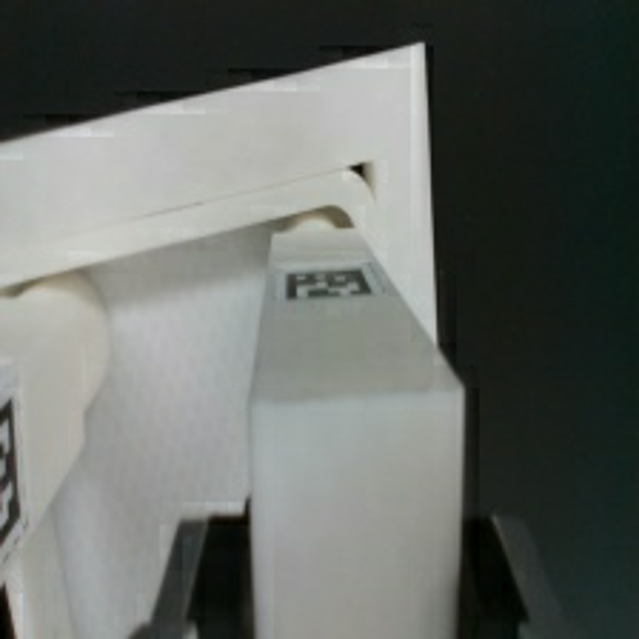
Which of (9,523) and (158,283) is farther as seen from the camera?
(158,283)

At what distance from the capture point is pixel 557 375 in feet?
0.701

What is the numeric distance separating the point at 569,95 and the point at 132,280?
193 millimetres

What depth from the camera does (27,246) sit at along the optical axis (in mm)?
161

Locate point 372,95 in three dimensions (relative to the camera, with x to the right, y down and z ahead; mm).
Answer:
(17, -44, 162)

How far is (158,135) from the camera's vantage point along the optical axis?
157 millimetres

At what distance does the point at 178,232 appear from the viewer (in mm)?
163

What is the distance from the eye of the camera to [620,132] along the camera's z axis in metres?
0.201

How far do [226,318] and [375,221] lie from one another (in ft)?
0.232

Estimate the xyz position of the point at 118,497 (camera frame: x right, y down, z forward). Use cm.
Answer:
(-9.2, 4.6, 20.3)

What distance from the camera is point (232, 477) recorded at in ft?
0.678

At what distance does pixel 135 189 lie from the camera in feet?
0.525

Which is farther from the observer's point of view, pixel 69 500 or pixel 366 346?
pixel 69 500

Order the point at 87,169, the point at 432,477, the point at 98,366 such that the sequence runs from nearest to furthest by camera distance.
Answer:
the point at 432,477 < the point at 87,169 < the point at 98,366

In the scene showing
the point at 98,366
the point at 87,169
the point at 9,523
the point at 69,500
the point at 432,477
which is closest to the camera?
the point at 432,477

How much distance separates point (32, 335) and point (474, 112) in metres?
0.173

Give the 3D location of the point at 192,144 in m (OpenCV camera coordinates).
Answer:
(-0.046, -0.034, 0.159)

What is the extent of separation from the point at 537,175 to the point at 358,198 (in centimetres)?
8.9

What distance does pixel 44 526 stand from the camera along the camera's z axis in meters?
0.197

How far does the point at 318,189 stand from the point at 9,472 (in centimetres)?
10.6

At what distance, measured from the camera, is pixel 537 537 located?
0.738 ft

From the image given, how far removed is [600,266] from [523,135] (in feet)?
0.171

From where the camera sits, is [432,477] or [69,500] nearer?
[432,477]
